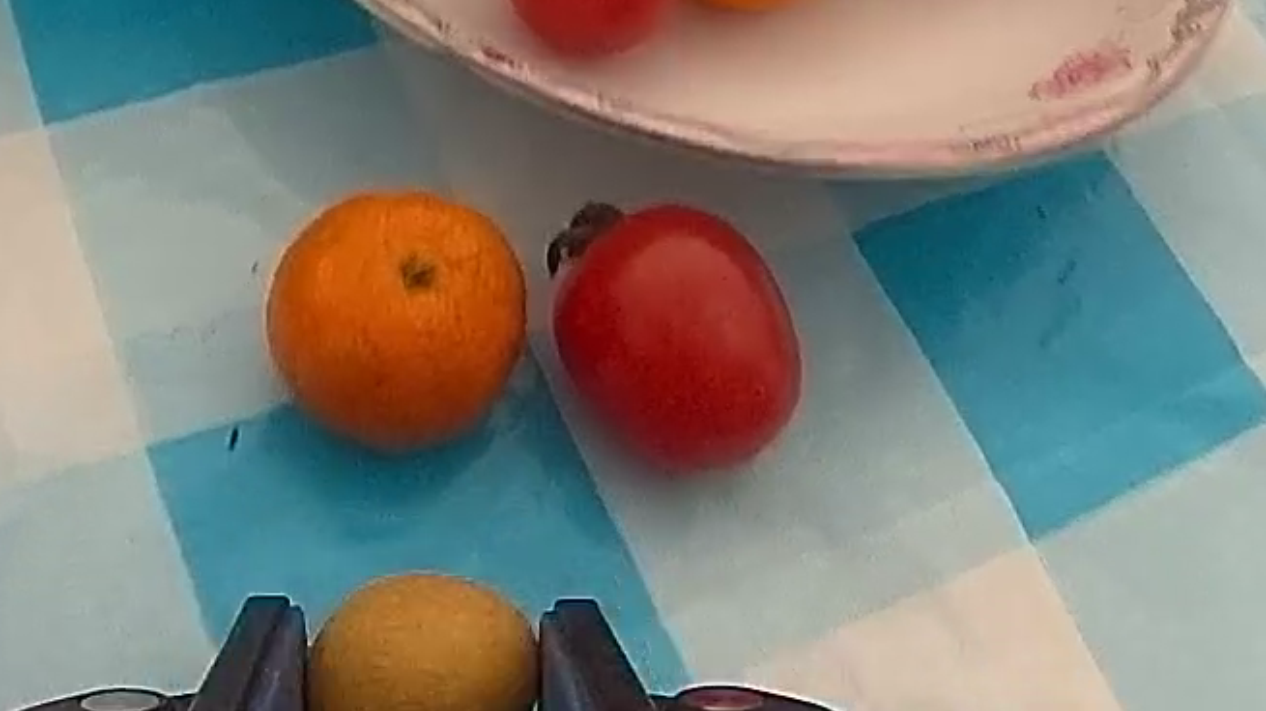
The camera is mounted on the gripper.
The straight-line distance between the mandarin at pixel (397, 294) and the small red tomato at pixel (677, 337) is 35mm.
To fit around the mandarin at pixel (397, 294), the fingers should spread 32mm.
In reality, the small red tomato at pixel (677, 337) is 31mm wide.
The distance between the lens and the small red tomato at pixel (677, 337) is 178mm.
